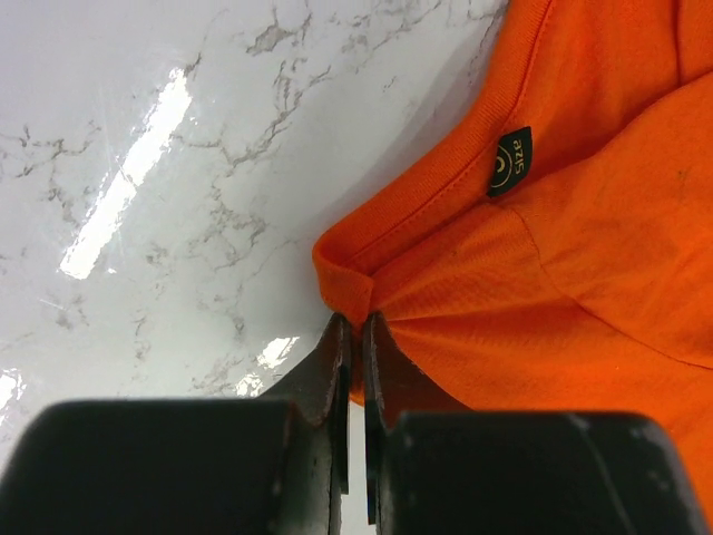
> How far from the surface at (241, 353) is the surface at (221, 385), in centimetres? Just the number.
1.4
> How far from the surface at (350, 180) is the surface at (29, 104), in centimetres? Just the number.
8.6
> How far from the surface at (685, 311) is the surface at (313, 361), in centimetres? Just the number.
16.5
